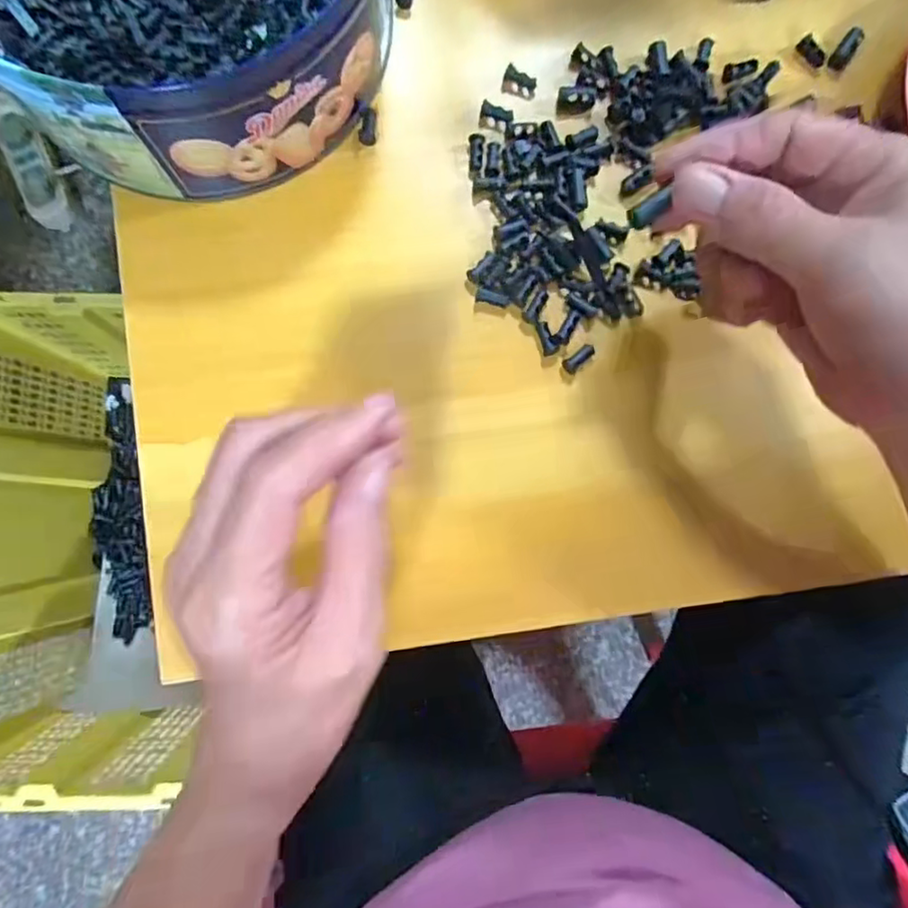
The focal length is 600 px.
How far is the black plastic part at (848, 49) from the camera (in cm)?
30.3
